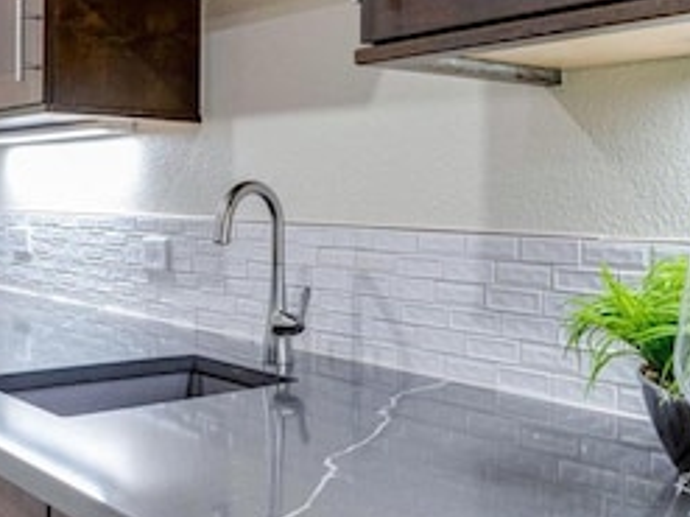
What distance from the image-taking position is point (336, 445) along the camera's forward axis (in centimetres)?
127

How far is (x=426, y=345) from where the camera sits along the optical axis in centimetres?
168

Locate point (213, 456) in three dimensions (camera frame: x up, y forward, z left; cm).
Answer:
(-23, 123, 15)

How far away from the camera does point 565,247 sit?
4.70 ft

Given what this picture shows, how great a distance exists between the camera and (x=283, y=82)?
2064 mm

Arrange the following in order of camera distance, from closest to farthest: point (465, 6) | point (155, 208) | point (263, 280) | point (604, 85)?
1. point (465, 6)
2. point (604, 85)
3. point (263, 280)
4. point (155, 208)

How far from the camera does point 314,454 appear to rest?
1230 mm

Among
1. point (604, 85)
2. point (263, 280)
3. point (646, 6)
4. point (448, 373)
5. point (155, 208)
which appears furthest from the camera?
point (155, 208)

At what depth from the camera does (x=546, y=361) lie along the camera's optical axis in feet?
4.79

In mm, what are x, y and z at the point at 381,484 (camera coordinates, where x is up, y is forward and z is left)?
(-241, 1094, -42)

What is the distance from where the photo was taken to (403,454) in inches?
47.9

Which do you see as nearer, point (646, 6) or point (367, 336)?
point (646, 6)

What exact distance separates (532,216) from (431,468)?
49 centimetres

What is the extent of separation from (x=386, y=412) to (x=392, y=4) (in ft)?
1.86

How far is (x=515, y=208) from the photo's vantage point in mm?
1525

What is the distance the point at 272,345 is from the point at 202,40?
34.8 inches

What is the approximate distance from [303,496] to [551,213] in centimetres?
61

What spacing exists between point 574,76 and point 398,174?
0.43m

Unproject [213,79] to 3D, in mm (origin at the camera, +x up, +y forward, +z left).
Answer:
(400, 2316, 282)

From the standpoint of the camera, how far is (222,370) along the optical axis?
6.33ft

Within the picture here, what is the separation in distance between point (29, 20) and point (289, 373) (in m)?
0.98

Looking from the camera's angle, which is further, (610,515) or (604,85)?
(604,85)

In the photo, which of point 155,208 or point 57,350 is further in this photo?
point 155,208
